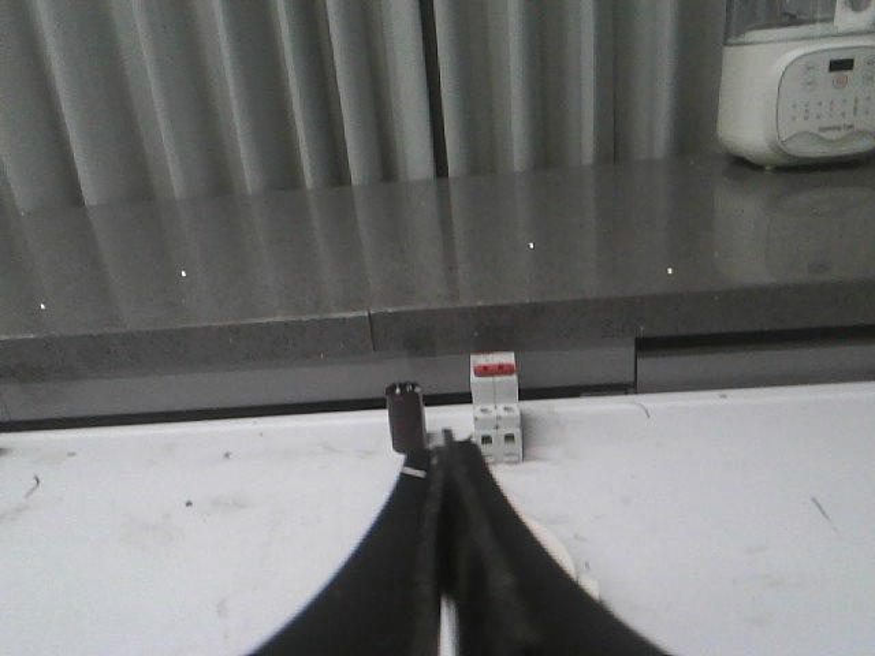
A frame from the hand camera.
jaw tips to the breaker forward along the tool axis = 37 centimetres
the breaker L-R distance from jaws = 4 centimetres right
